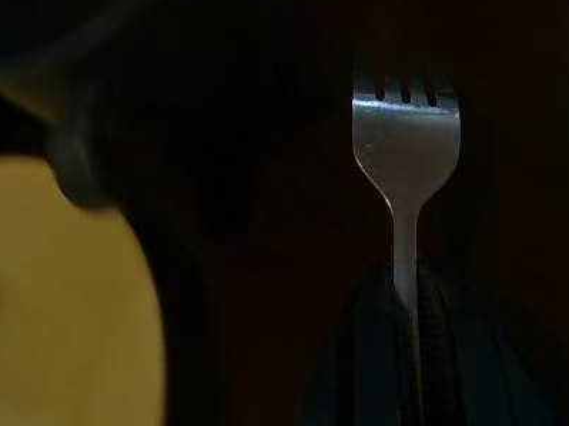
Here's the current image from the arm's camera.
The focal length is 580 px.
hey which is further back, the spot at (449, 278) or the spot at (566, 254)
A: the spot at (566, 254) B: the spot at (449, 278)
A

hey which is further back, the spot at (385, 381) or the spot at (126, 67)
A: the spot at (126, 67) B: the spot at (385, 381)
A

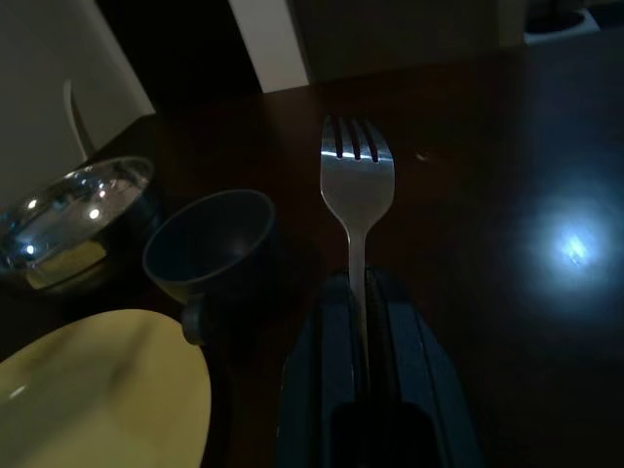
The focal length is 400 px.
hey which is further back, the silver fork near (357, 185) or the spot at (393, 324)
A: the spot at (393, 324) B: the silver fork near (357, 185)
B

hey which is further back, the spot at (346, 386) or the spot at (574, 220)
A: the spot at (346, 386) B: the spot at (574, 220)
B

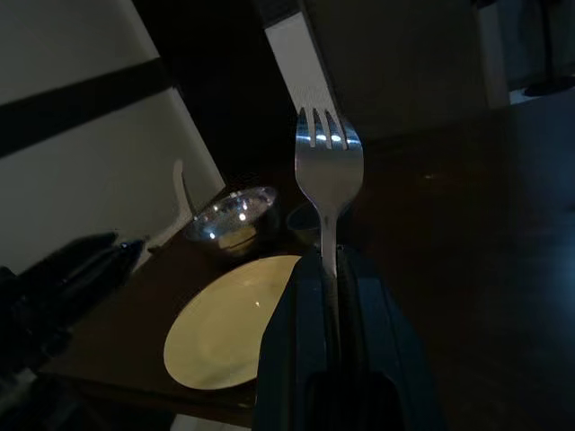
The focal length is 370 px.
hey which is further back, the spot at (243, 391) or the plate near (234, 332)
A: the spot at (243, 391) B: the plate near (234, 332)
B

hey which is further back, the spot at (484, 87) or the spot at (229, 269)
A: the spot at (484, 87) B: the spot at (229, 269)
A

